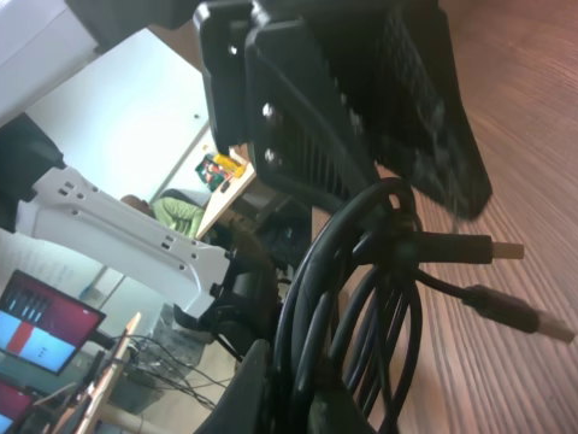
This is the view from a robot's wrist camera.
The nearer to the camera, of the surface at 174,158 and the surface at 54,56, is the surface at 54,56.
In this image, the depth of the surface at 27,207 is roughly 33.7 cm.
The z-distance from the camera to the surface at 145,117 is 248.3 cm.
Measured from the camera, the surface at 542,183 is 35.4 cm away.
The surface at 122,98 appears at a camera distance of 242.3 cm.
Measured from the camera, the surface at 446,48 is 13.1 cm away.
